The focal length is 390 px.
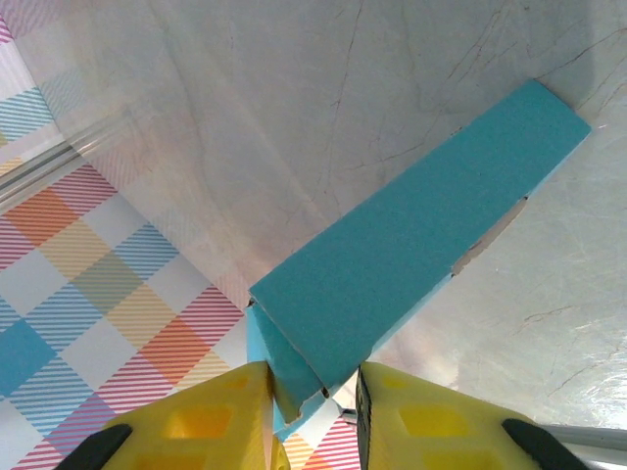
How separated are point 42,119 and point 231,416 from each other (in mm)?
771

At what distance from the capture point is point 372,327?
8.7 cm

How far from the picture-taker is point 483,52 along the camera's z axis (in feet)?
0.47

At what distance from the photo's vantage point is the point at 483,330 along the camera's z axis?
0.836ft

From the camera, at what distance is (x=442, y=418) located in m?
0.07

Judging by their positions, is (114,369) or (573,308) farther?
(114,369)

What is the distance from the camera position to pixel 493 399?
1.007ft

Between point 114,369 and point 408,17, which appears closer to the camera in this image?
point 408,17

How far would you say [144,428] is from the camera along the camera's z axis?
0.06 m

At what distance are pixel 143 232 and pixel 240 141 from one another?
0.52m

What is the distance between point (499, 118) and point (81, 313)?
2.383 ft

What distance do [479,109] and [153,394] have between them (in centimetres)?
67.4

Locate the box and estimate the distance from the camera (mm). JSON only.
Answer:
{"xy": [411, 258], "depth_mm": 95}

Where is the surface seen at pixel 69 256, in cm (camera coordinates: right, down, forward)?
(-43.3, 3.6, 69.0)

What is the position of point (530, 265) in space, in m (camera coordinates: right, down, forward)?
(0.112, 0.015, 0.194)

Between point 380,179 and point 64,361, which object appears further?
point 64,361

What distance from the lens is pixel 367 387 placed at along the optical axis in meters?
0.08

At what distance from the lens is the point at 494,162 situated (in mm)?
114
